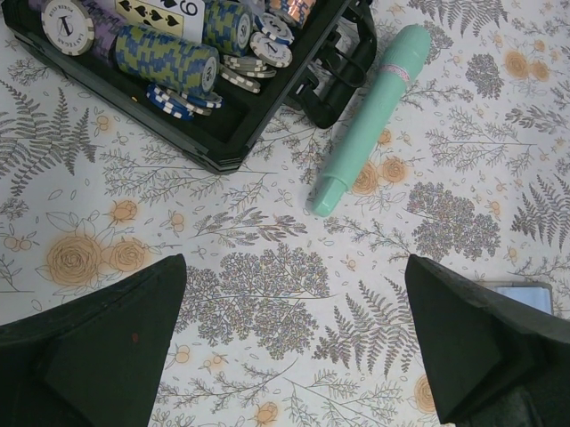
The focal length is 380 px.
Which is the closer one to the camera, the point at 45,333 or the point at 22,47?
the point at 45,333

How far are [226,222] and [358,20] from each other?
247mm

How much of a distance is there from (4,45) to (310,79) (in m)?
0.263

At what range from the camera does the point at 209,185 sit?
36.2 centimetres

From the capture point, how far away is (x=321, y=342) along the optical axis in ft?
1.200

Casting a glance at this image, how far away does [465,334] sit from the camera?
9.5 centimetres

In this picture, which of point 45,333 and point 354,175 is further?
point 354,175

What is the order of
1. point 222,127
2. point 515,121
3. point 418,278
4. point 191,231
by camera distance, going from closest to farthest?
1. point 418,278
2. point 222,127
3. point 191,231
4. point 515,121

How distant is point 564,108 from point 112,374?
618mm

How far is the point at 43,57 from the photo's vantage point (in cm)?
31.9

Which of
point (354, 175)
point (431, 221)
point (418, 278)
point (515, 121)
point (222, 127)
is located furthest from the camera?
point (515, 121)

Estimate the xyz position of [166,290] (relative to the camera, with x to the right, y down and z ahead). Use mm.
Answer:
(-39, 26, 129)

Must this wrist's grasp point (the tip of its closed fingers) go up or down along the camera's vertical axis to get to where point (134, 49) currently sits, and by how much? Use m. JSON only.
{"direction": "up", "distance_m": 0.141}

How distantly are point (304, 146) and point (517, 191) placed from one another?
0.278 meters

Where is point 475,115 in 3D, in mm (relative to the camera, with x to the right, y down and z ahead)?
(234, -121, 458)

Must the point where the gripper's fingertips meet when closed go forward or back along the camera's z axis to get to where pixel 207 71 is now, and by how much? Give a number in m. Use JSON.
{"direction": "forward", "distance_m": 0.146}

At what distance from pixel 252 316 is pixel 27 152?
23.7cm

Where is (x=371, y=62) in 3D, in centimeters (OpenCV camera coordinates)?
(9.4, -16.3, 41.1)

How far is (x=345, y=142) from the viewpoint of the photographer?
1.244ft

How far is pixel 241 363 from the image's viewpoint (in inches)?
13.57

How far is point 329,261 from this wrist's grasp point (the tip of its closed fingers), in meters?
0.237

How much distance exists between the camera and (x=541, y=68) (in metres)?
0.502

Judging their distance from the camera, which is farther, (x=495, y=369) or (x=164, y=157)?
(x=164, y=157)

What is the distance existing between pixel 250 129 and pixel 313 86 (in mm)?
79

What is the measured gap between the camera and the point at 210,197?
360mm

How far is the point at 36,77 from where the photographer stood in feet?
1.112

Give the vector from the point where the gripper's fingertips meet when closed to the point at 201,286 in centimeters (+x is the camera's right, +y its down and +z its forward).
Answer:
(-7.9, 4.5, 19.7)
